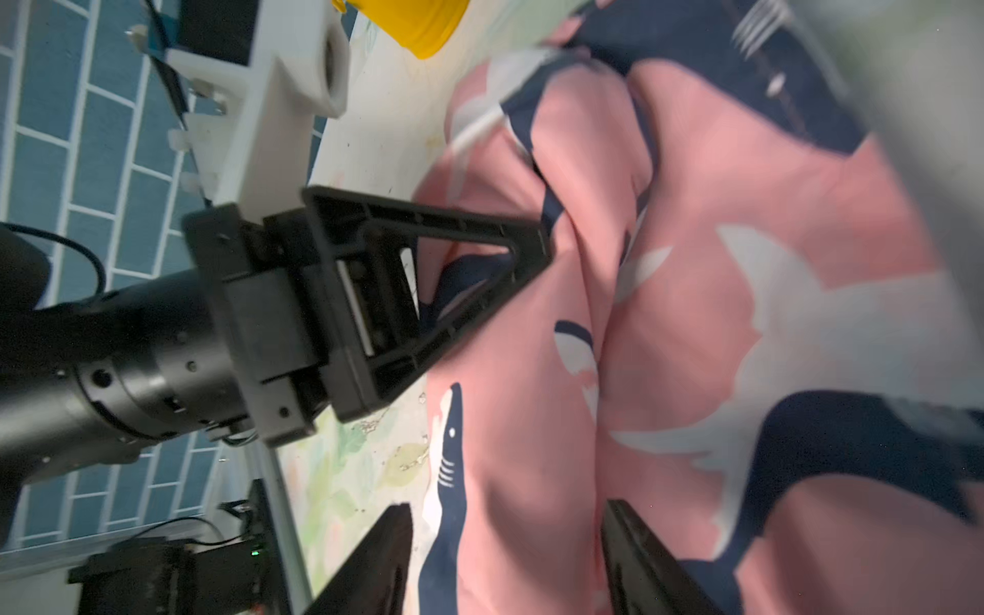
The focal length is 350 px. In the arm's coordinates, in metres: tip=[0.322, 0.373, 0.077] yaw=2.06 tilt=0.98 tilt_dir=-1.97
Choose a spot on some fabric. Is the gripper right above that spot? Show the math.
Fabric: pixel (733, 368)
Where the gripper would land: (540, 496)
Error right in the image ≈ 0.050 m
Error up in the image ≈ 0.038 m
Image right, in the arm's axes = (cos(yaw), sin(yaw)) = (cos(2.06), sin(2.06)) = (-0.470, 0.883)
Image up, in the arm's axes = (-sin(yaw), cos(yaw)) = (-0.883, -0.470)
Move = error right · image right + error up · image up = 0.050 · (-0.470, 0.883) + 0.038 · (-0.883, -0.470) = (-0.057, 0.026) m
Target = tip + move = (0.322, 0.373) + (-0.057, 0.026) = (0.265, 0.399) m
Distance to move = √((-0.057)² + 0.026²) = 0.063 m
Lined up (within 0.02 m)? 0.063 ≥ 0.02, so no
